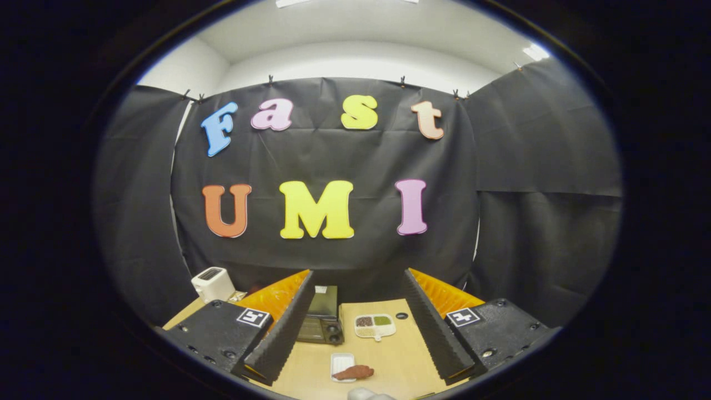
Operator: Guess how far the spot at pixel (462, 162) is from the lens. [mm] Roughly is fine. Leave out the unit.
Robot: 860
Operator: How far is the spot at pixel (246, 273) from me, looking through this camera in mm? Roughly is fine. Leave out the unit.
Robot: 732
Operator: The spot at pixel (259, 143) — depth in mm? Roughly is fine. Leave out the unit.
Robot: 771
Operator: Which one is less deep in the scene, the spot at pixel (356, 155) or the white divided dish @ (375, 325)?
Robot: white divided dish @ (375, 325)
